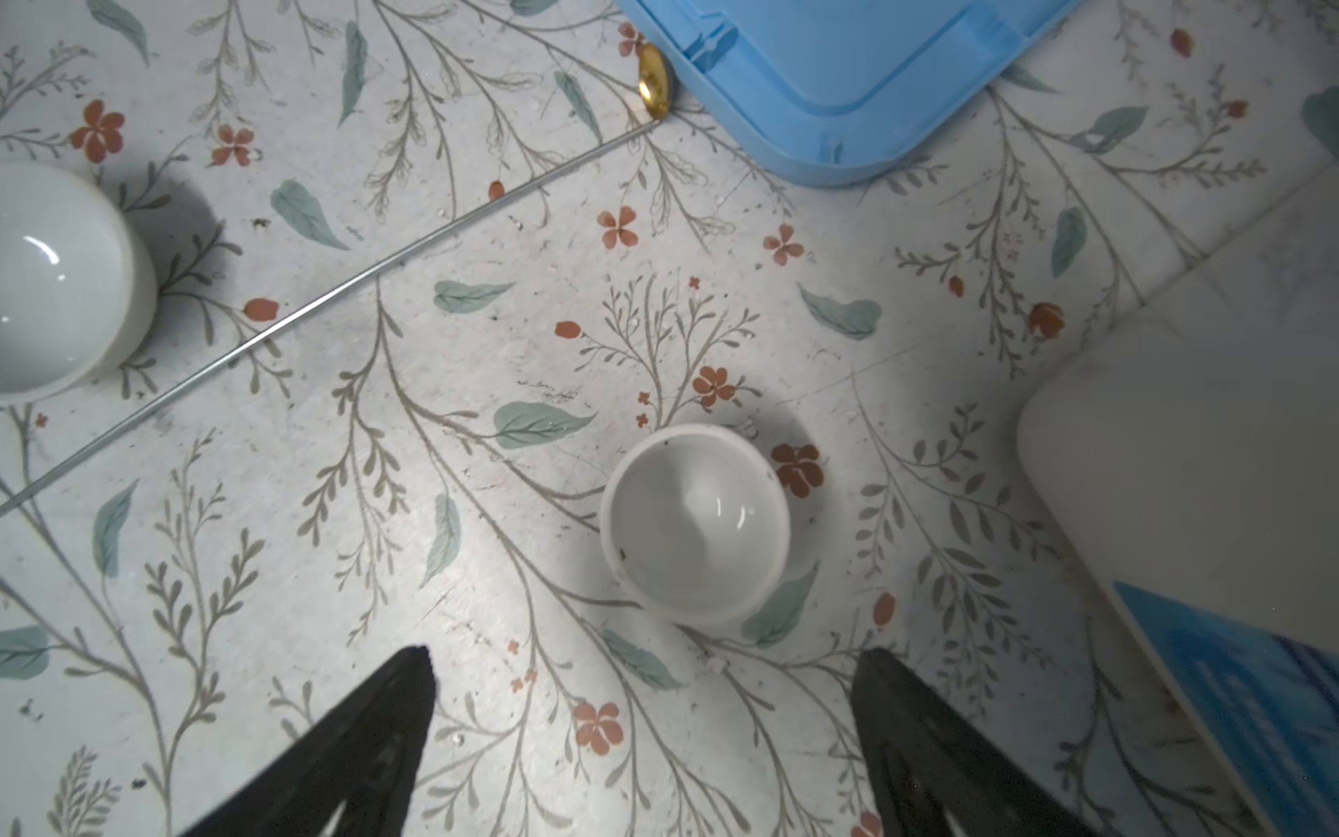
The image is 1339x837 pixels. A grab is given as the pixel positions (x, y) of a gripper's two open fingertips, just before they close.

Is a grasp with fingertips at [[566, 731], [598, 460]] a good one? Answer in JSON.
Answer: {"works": false, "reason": "finger_hits_object"}

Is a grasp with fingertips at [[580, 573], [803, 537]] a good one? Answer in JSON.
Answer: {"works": true}

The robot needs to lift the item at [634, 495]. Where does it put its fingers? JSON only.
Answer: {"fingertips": [[594, 582], [776, 439]]}

